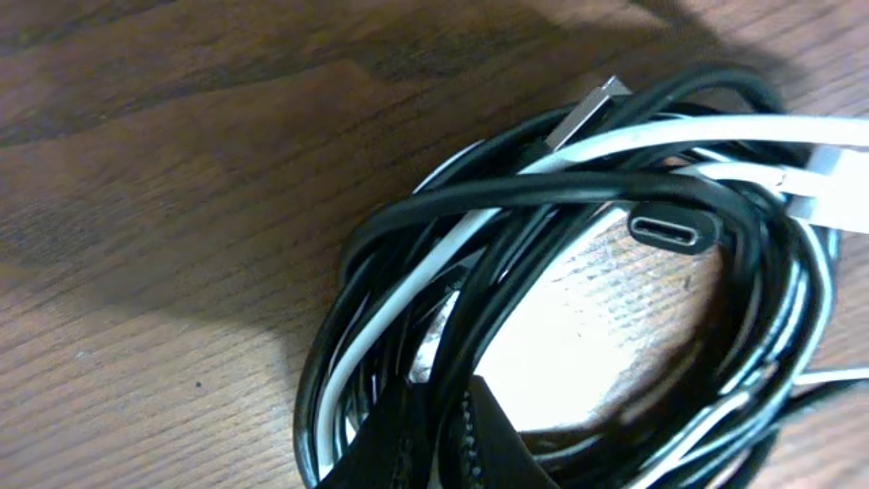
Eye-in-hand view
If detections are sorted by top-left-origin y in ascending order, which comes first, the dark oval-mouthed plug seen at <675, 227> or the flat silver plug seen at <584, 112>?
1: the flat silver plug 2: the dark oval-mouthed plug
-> 1
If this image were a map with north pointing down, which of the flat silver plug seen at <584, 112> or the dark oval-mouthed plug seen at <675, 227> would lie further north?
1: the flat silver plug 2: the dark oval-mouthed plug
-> 2
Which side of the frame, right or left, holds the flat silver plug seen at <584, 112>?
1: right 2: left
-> 1
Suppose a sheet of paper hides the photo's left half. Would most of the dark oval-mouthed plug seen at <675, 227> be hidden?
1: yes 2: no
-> 2
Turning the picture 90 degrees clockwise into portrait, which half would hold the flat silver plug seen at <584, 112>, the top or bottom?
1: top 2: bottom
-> 2
